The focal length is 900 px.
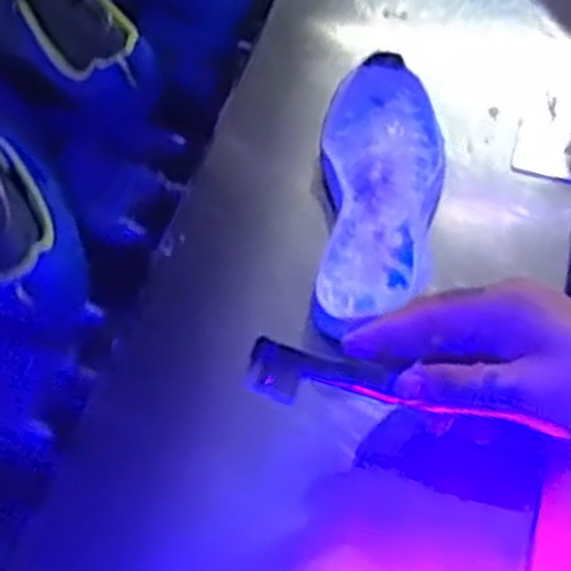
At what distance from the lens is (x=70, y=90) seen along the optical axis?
2.086 ft

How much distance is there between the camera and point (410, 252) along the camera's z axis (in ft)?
1.72

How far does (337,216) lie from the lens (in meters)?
0.54

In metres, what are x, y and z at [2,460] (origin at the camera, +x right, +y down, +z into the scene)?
(-0.158, 0.096, 0.543)

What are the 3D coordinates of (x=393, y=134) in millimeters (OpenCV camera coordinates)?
(69, -97, 564)

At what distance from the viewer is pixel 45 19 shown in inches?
24.33

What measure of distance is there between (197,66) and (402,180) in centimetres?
18.7

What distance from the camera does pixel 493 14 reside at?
66.1 cm

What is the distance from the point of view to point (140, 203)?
615mm

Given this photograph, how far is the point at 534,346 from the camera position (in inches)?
16.38

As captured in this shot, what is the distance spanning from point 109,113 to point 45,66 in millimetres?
55

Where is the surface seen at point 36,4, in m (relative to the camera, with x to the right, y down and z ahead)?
(-0.169, -0.193, 0.619)

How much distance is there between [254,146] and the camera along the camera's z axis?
23.62 inches

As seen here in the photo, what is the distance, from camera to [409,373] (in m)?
0.44
